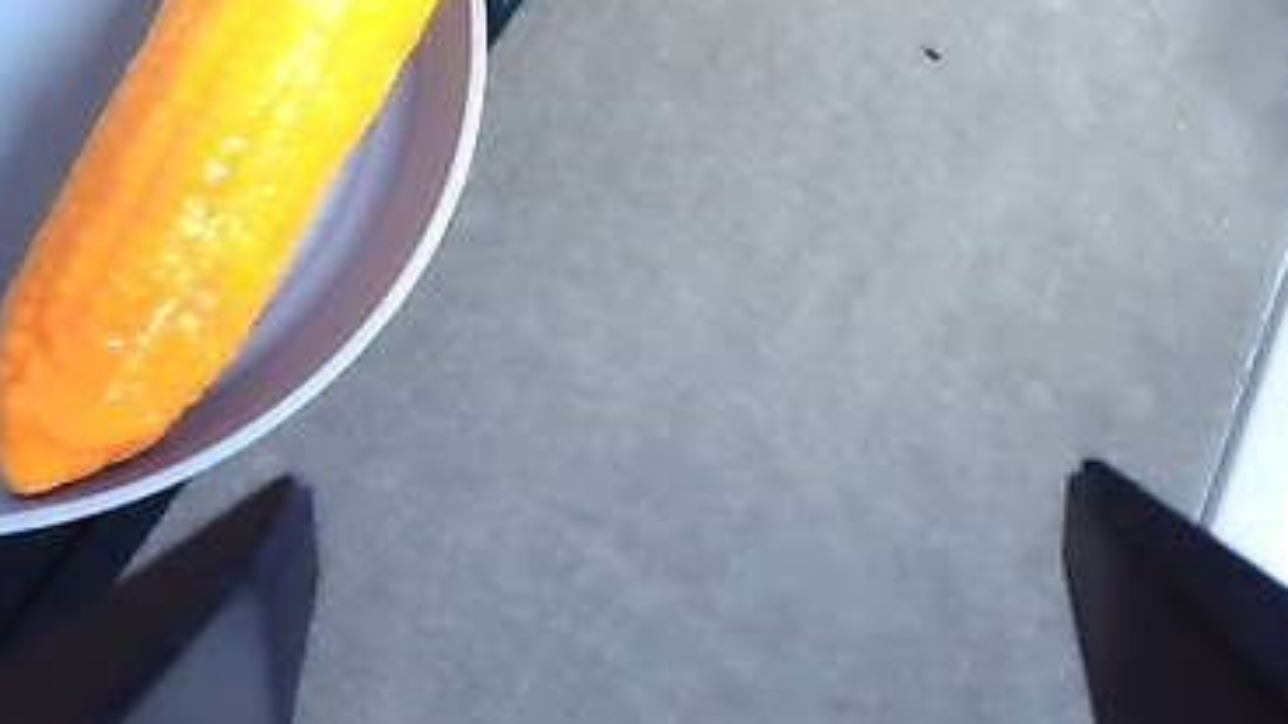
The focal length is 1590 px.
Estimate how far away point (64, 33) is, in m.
0.33
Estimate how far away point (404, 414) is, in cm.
34.1
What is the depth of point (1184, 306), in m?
0.45
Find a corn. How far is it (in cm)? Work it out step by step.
Location: (218, 169)
Opposite edges: (100, 118), (304, 234)
Apparent size = √((304 - 100)² + (234 - 118)²) = 235 px
True size ≈ 4.3 cm
Depth = focal length · true size / apparent size = 1590 · 4.3 / 235 = 29.1 cm
